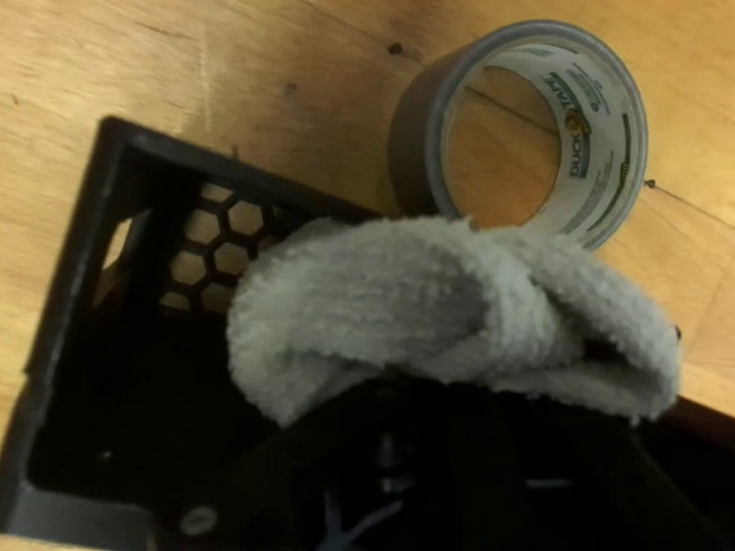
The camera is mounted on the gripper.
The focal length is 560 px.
The spot at pixel column 686, row 415 appears at a camera distance of 11.6 centimetres.
The straight-line distance between the spot at pixel column 609, row 78 and the spot at pixel column 321, row 399 is 16.7 centimetres.
The spot at pixel column 58, row 151 is at a depth of 21.3 centimetres.
Between the spot at pixel column 17, row 195 and the spot at pixel column 726, row 437, the one closer to the camera is the spot at pixel column 726, row 437.
